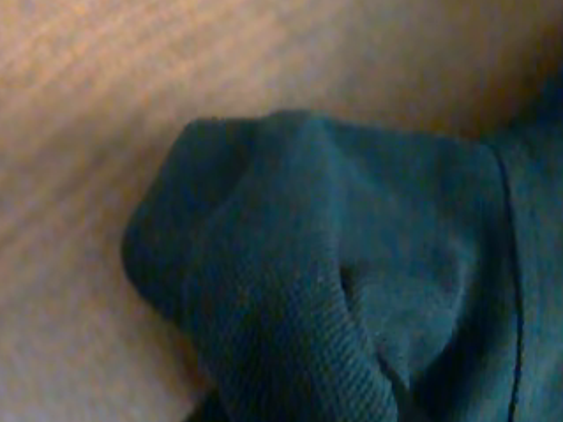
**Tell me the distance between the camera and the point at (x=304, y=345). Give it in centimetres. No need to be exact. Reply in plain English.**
The z-distance from the camera to the point at (x=304, y=345) is 8 cm.

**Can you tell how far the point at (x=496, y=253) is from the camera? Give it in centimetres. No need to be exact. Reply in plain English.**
The photo places the point at (x=496, y=253) at a depth of 18 cm.

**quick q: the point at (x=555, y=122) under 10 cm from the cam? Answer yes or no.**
no

